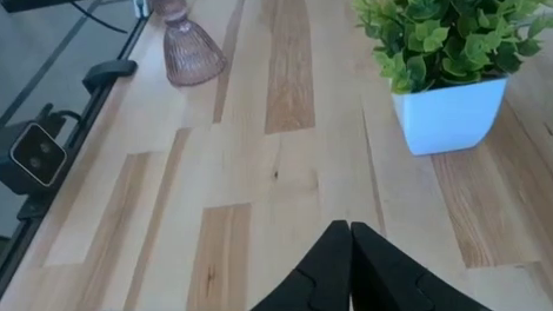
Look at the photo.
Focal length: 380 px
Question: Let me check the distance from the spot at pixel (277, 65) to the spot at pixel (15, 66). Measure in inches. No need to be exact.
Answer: 104 inches

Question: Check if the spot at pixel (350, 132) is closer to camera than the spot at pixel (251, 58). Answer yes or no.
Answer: Yes

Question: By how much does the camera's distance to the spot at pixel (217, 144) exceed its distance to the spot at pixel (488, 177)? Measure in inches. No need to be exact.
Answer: 4 inches

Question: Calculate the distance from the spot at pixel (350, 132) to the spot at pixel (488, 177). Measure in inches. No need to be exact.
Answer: 4 inches

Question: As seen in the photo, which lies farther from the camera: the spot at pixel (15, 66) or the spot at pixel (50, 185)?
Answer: The spot at pixel (15, 66)

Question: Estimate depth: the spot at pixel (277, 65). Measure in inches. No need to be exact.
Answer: 16 inches

